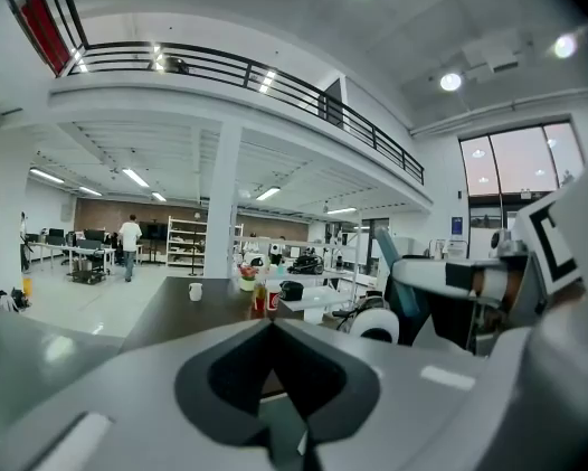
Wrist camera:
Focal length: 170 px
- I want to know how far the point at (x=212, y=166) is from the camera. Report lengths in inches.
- 118.3 in
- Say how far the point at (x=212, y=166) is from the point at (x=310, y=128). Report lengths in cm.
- 212.3 cm
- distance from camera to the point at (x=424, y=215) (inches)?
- 174.8 in
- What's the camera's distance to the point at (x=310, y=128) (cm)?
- 191.2 cm
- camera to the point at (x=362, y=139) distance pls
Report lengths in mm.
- 2868 mm
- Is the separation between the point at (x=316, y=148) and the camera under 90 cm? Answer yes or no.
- No
